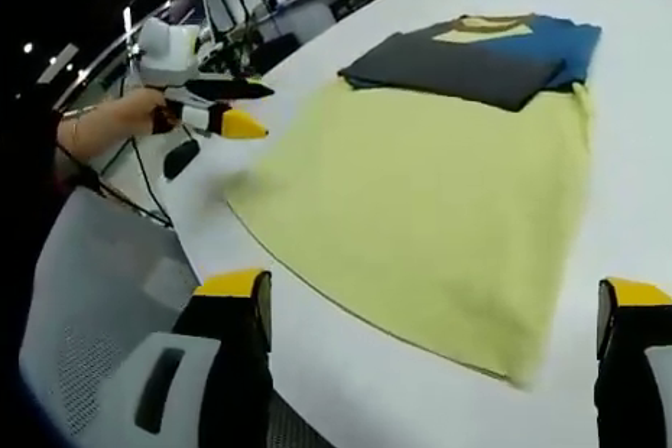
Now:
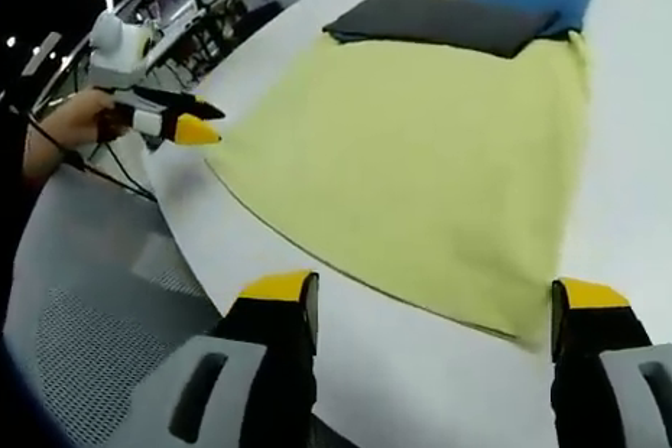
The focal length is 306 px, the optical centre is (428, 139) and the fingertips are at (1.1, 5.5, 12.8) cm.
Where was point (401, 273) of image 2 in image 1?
[404, 316]
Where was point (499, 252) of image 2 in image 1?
[497, 300]
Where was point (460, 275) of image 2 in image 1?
[459, 320]
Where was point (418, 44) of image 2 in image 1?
[428, 94]
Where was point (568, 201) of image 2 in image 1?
[565, 252]
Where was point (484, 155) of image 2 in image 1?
[488, 209]
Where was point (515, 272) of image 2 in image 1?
[511, 318]
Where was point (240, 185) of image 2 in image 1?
[257, 224]
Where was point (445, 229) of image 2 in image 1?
[448, 278]
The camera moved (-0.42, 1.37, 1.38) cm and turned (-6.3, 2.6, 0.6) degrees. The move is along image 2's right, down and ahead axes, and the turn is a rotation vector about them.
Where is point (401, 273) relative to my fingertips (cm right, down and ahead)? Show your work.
Match in image 1: (404, 316)
Lens distortion: too large to triangulate
Depth by eye ≈ 14.3 cm
Right of the camera ≈ -1.4 cm
Down from the camera ≈ 6.8 cm
Offset = (right, down, depth) - fingertips = (-1.4, 6.8, 14.3) - (1.1, 5.5, 12.8) = (-2.5, 1.3, 1.5) cm
Between the fingers? no
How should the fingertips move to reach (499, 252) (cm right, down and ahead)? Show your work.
Match in image 1: (497, 300)
Lens distortion: too large to triangulate
Depth by eye ≈ 13.7 cm
Right of the camera ≈ 3.4 cm
Down from the camera ≈ 5.4 cm
Offset = (right, down, depth) - fingertips = (3.4, 5.4, 13.7) - (1.1, 5.5, 12.8) = (2.3, -0.1, 0.9) cm
Between the fingers? maybe
